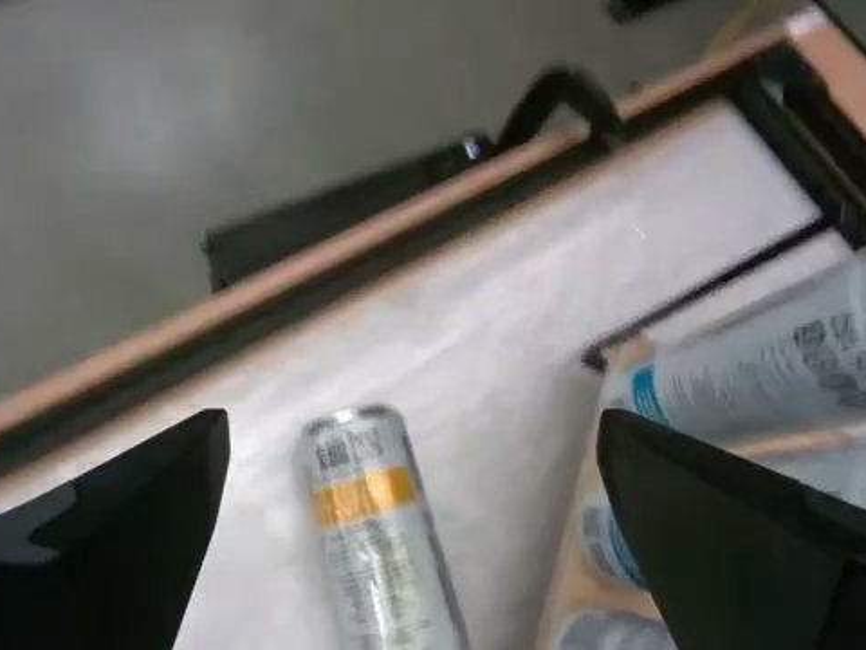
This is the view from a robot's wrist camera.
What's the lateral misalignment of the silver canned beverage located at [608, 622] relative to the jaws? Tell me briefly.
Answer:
101 mm right.
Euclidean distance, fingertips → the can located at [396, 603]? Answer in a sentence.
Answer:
The gap is 186 mm.
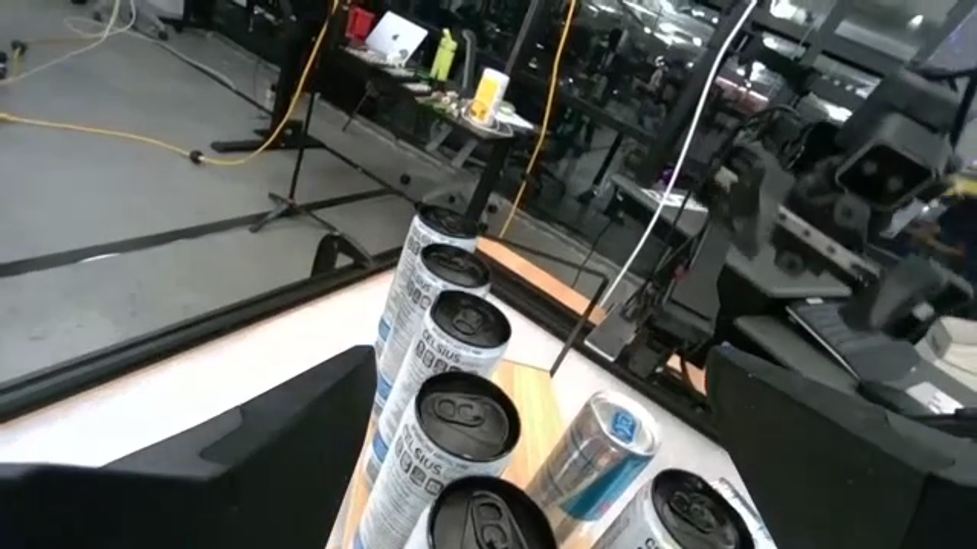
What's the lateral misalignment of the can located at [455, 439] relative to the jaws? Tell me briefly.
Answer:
27 mm left.
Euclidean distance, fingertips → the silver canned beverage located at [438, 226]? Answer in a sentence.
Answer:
The gap is 305 mm.
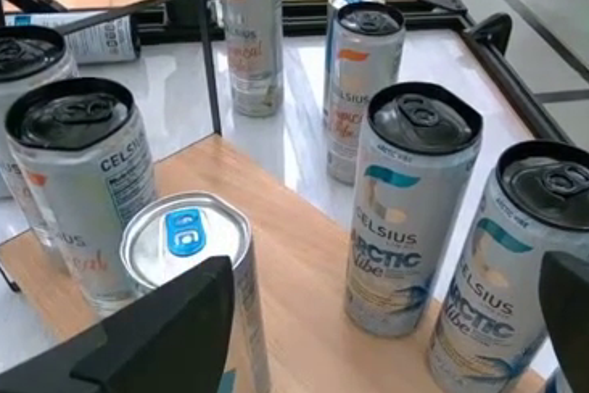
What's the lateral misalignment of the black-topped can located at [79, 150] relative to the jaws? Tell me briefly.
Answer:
118 mm left.
